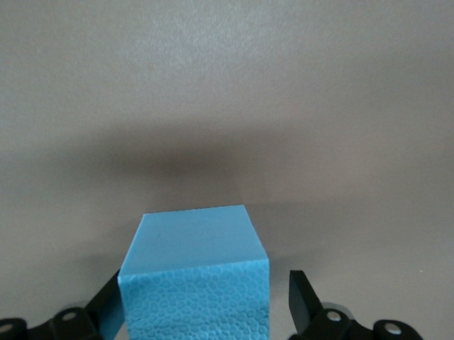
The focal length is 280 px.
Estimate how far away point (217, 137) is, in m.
0.151
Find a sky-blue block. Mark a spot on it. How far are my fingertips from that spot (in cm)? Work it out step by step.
Where the fingertips would meet: at (211, 276), depth ≈ 16.4 cm
Sky-blue block: at (194, 274), depth ≈ 10.8 cm
Forward = object depth - fingertip depth = 10.8 - 16.4 = -5.6 cm
Right of the fingertips ≈ -0.3 cm
Down from the fingertips ≈ -2.2 cm
Distance = √(forward² + right² + down²) = √((-5.6)² + (-0.3)² + (-2.2)²) = 6.0 cm
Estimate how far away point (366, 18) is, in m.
0.141
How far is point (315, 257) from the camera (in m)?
0.181
